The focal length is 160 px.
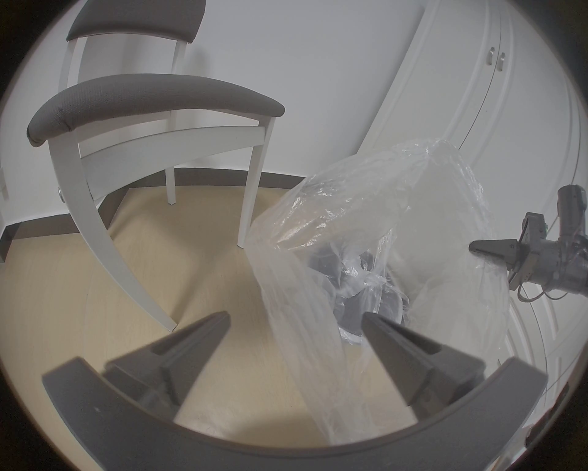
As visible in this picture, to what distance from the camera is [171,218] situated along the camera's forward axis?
0.506 m

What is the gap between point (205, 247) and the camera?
0.481 metres

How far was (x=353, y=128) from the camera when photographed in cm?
80.5

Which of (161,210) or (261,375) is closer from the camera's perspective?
(261,375)

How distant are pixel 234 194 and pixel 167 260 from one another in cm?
44.3

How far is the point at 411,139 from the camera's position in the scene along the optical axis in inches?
18.13

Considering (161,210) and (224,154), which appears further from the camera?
(224,154)

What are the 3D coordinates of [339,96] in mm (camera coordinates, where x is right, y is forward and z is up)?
(233, 625, 713)

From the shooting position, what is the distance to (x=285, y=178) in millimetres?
912

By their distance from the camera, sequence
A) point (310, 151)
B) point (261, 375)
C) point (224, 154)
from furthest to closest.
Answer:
point (310, 151) > point (224, 154) > point (261, 375)

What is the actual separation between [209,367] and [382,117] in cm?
104.7

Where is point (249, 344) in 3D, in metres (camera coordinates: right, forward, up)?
(-0.110, 0.338, -0.267)

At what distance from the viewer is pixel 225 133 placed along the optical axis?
0.189 m

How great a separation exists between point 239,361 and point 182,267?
302 millimetres

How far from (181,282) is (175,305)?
0.222 feet

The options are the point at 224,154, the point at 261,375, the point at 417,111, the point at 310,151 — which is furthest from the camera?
the point at 310,151

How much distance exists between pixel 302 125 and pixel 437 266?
85.5 cm

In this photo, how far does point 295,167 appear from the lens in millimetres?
884

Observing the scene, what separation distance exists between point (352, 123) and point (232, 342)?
1.139 meters

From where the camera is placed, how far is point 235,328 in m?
0.353

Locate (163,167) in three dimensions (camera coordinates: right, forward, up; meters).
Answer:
(-0.140, 0.132, 0.074)

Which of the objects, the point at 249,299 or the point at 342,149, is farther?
the point at 342,149

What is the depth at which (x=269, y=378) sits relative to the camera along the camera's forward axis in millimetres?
293
